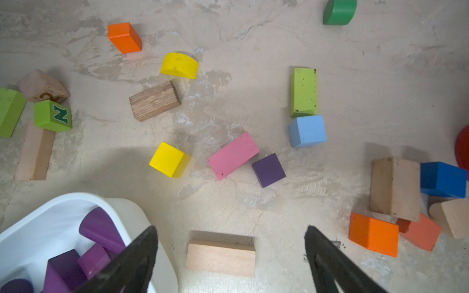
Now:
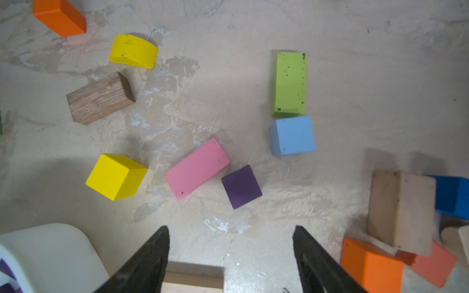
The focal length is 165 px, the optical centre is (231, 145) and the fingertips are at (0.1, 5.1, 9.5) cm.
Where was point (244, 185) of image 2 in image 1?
[273, 167]
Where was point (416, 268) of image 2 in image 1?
[409, 236]
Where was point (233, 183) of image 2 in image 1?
[263, 167]
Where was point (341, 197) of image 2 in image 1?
[347, 181]
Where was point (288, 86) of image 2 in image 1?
[303, 93]
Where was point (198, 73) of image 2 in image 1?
[231, 83]
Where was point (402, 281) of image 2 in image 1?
[399, 247]
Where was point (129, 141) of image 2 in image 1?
[175, 135]
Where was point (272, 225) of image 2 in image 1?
[293, 203]
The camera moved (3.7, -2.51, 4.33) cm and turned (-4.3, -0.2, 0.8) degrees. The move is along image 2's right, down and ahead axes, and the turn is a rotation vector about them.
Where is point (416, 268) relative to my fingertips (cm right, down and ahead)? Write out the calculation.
Match in image 1: (409, 236)
Lens distortion: small
Corrected for the turn = (409, 236) rotated by (4.3, 0.2, -0.8) degrees = (405, 218)
Disparity in y = 218 - 268 = -50 px
Pixels from centre = 218 - 145 = 73 px
Depth = (focal length * move down - pixels from centre * move ahead) / disparity = (165 * (-2.51) - 73 * 4.33) / (-50) = (-414.15 - 316.09) / (-50) = -730.24 / (-50) = 14.6 cm
Right of the camera: about 16.4 cm
Down from the camera: about 10.2 cm
Offset = (right, down, depth) - fingertips = (16.4, 10.2, 14.6) - (0.1, 5.1, 9.5) = (16.3, 5.1, 5.1) cm
Would closing now pinch that exact spot? no
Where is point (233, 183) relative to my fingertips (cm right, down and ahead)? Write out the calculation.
Match in image 1: (263, 167)
Lens distortion: small
Corrected for the turn = (263, 167) rotated by (4.3, 0.2, -0.8) degrees = (264, 154)
Disparity in x = 264 - 233 = 31 px
Pixels from centre = 264 - 231 = 33 px
Depth = (focal length * move right - pixels from centre * move ahead) / disparity = (165 * 3.7 - 33 * 4.33) / 31 = (610.5 - 142.89) / 31 = 467.61 / 31 = 15.1 cm
Right of the camera: about 0.2 cm
Down from the camera: about 3.3 cm
Offset = (right, down, depth) - fingertips = (0.2, 3.3, 15.1) - (0.1, 5.1, 9.5) = (0.1, -1.8, 5.6) cm
Would closing now pinch that exact spot? no
